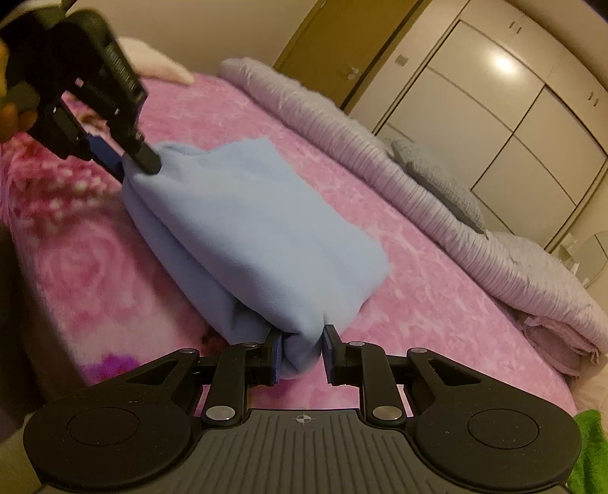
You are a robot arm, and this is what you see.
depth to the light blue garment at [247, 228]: 161 mm
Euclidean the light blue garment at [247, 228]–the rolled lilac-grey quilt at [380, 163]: 756 mm
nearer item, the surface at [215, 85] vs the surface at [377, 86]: The surface at [215, 85]
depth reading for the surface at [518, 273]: 685 mm
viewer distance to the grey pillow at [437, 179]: 814 mm
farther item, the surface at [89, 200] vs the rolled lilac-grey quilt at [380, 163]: The rolled lilac-grey quilt at [380, 163]
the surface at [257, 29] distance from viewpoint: 1507 mm
